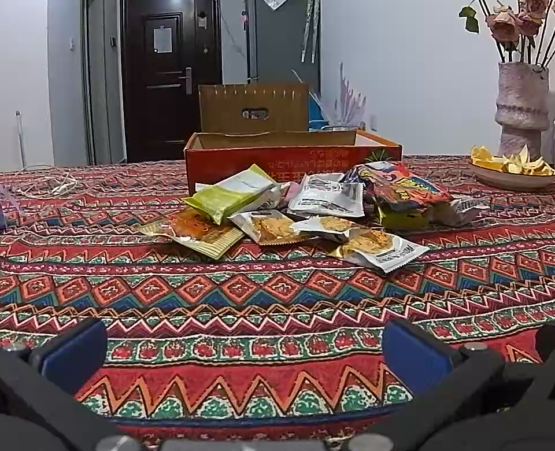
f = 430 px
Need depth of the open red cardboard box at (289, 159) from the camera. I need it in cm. 62.3
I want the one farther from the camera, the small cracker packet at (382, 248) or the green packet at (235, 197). green packet
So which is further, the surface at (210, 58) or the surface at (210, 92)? surface at (210, 58)
